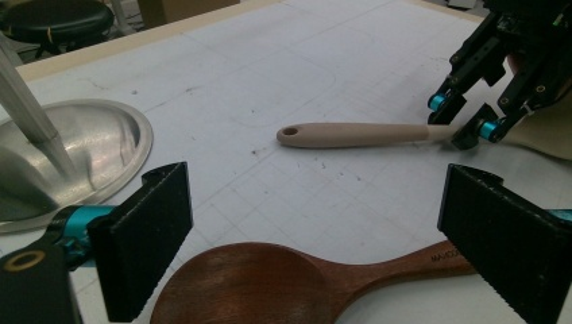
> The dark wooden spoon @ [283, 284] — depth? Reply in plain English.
In camera coordinates, the dark wooden spoon @ [283, 284] has a depth of 162 mm.
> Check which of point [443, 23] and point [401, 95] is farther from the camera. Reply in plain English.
Between point [443, 23] and point [401, 95], the one lying at greater depth is point [443, 23].
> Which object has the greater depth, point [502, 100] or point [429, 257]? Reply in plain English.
Comparing how far point [502, 100] and point [429, 257] are from the camera, the farther is point [502, 100].
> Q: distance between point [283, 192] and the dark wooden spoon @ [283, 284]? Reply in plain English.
Going straight from point [283, 192] to the dark wooden spoon @ [283, 284] covers 75 mm.
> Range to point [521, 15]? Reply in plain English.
The distance between the camera and point [521, 15] comes out to 219 mm.
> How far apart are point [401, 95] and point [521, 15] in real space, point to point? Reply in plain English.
As the crow flies, point [401, 95] to point [521, 15] is 123 mm.
